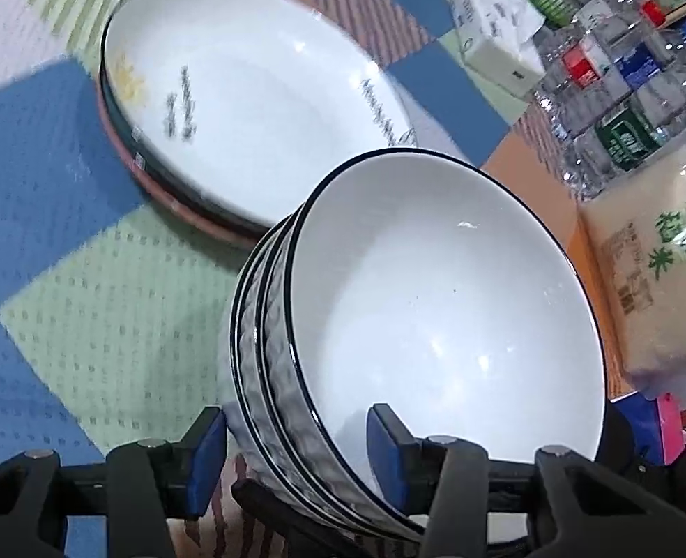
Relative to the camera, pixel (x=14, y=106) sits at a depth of 24.3 cm.
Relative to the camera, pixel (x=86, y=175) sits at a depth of 25.2 cm.
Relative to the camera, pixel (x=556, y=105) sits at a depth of 59.5 cm.
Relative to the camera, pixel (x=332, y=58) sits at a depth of 34.7 cm.
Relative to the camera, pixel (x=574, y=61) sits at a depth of 56.2 cm.
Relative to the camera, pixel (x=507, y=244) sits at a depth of 18.8 cm.
